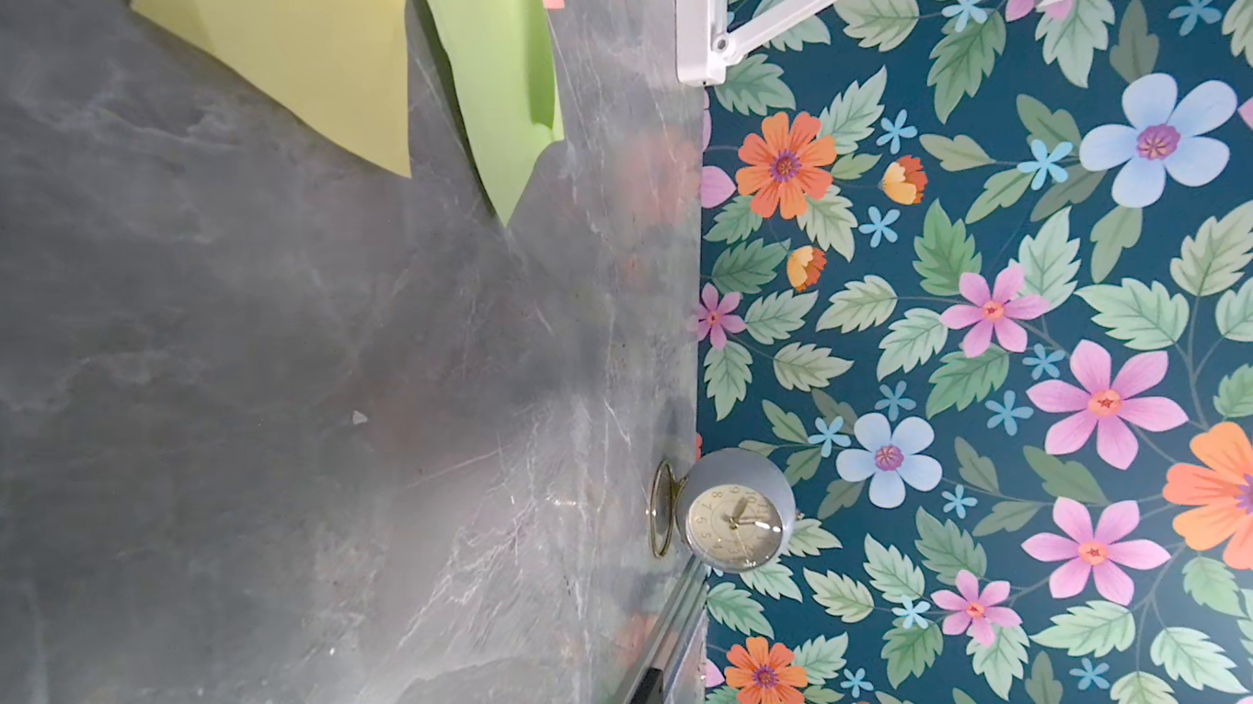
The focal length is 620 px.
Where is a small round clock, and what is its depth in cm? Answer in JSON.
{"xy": [729, 505], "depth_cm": 45.9}
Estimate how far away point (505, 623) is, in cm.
25.9
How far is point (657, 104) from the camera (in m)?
0.41
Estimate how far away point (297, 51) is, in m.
0.14
